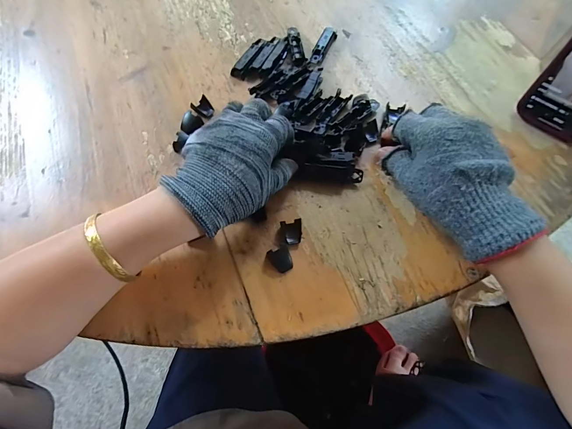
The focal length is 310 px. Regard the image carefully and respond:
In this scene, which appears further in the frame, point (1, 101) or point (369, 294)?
point (1, 101)

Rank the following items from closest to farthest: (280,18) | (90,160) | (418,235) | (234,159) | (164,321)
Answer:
(234,159) < (164,321) < (418,235) < (90,160) < (280,18)

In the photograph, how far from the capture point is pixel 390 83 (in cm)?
36.8

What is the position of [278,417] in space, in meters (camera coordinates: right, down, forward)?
(-0.010, 0.280, 0.434)

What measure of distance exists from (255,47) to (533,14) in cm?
38.5

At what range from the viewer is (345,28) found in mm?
410

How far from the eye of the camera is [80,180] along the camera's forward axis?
316 millimetres

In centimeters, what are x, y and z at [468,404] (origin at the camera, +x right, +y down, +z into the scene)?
(14.9, 15.5, 25.7)

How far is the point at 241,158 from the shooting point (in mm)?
233

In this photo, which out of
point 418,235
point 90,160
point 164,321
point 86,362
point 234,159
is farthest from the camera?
point 86,362

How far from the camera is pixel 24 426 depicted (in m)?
0.207

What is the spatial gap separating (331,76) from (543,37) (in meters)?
0.289

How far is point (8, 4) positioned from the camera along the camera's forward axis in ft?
1.419

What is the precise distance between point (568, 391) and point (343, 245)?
18.2 cm

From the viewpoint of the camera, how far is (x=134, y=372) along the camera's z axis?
3.127 ft

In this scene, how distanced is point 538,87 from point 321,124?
228 millimetres

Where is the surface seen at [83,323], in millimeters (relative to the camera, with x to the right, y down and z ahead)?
(-154, 83, 240)

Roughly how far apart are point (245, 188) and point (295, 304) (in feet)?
0.344

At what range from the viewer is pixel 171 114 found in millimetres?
348

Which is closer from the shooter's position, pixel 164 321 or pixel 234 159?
pixel 234 159

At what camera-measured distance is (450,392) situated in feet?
0.914

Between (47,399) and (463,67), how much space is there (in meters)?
0.518

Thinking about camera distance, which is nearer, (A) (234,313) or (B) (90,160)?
(A) (234,313)
